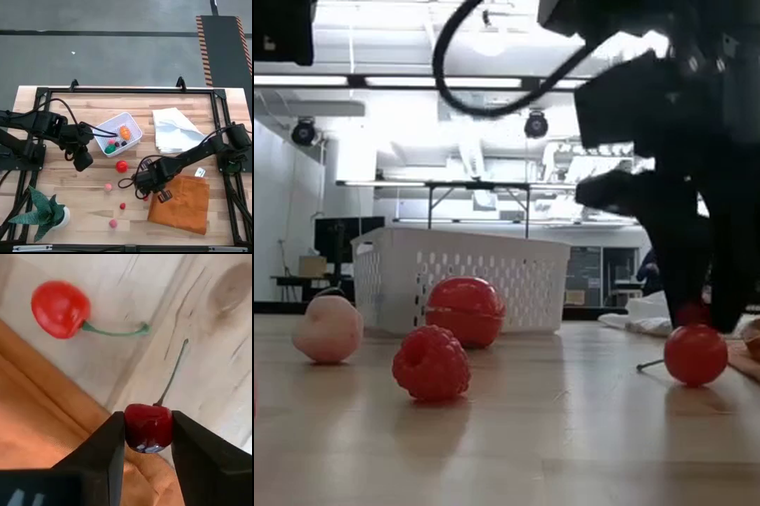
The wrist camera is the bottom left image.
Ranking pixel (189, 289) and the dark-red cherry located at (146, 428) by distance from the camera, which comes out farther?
pixel (189, 289)
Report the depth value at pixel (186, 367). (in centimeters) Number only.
12.3
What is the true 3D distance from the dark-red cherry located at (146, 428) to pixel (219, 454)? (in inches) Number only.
1.3
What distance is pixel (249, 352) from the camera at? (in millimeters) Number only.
122
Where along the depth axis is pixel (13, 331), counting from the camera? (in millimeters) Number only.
117
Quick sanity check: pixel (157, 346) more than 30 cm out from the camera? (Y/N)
N
